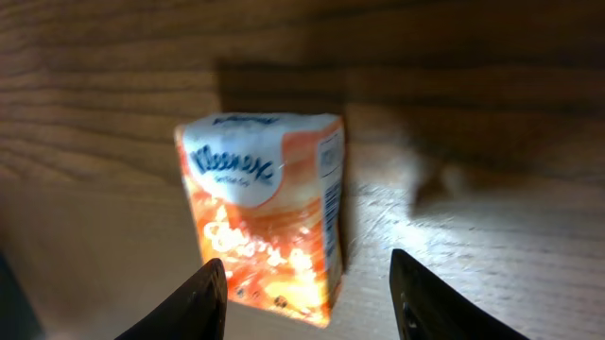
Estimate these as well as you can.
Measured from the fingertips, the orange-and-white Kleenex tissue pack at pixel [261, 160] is 3.9 centimeters away.
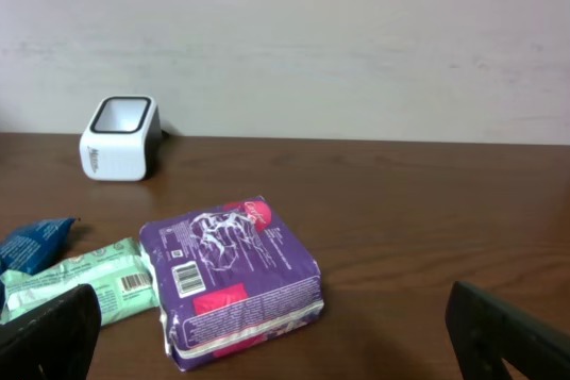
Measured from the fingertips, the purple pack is 16.2 centimeters away.
